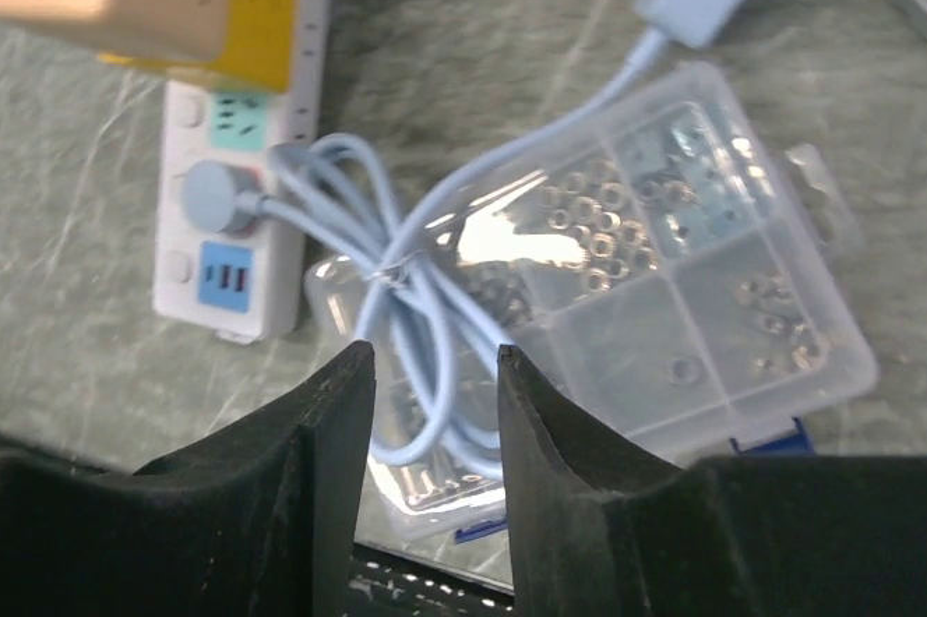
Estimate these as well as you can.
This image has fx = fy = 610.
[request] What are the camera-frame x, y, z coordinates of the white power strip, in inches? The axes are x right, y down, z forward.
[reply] (-4.8, -0.1, 12.5)
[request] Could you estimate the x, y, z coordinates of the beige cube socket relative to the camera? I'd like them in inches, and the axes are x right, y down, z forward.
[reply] (-4.0, -3.4, 7.5)
